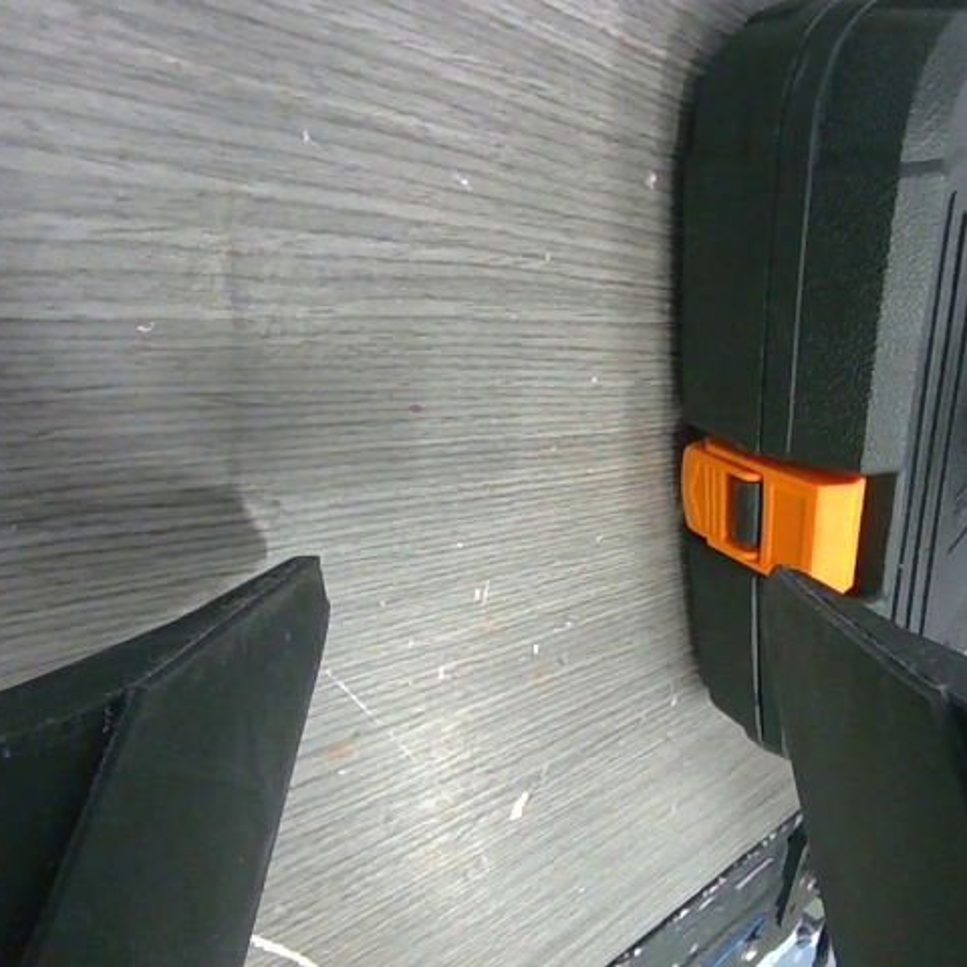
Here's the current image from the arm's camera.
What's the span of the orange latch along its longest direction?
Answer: 51 mm.
